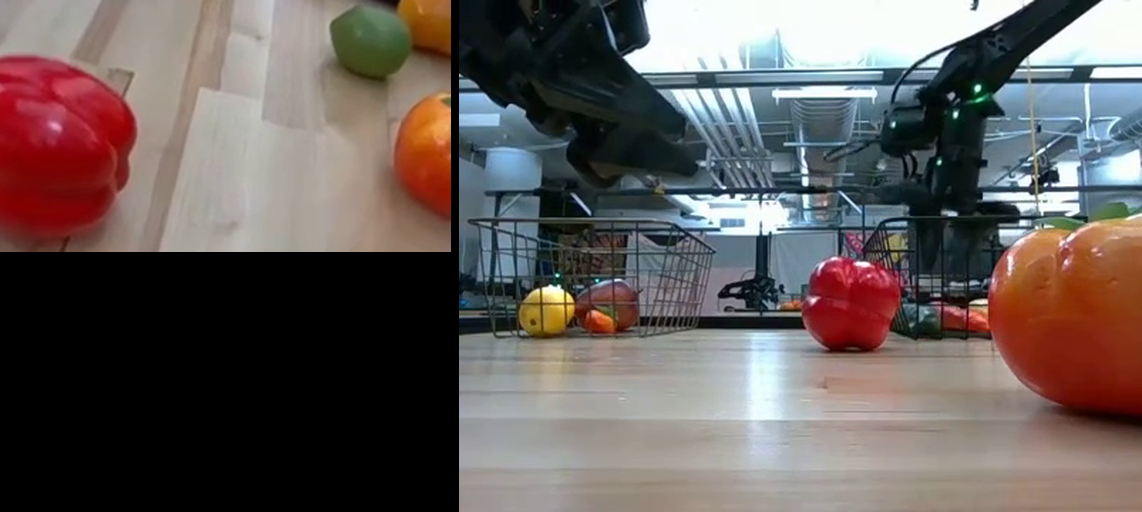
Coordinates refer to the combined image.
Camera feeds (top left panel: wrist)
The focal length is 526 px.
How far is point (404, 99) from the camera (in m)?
0.392
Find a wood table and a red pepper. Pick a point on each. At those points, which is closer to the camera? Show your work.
Wood table: at (262, 226), depth ≈ 28.7 cm
Red pepper: at (31, 144), depth ≈ 20.7 cm
Depths: 20.7 < 28.7
Closer: red pepper
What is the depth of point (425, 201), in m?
0.306
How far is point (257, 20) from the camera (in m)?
0.421
